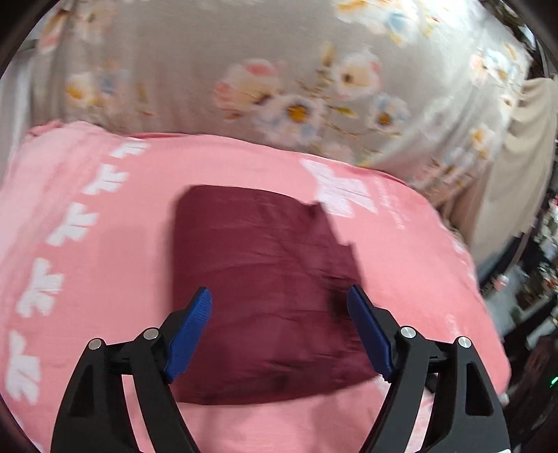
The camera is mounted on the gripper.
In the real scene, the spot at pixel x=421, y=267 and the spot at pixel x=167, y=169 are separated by 72.3 cm, point to point.
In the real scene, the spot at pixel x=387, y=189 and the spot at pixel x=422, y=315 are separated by 50.4 cm, point to point.
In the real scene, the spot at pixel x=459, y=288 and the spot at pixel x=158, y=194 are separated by 88.6 cm, point to point.
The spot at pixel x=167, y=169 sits 47.3 cm from the camera.
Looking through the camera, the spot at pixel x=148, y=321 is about 24.4 cm away.
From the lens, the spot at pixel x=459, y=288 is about 49.7 cm away.
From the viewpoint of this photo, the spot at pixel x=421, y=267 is 50.5 cm away.
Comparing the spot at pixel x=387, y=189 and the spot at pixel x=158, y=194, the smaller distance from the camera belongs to the spot at pixel x=158, y=194.
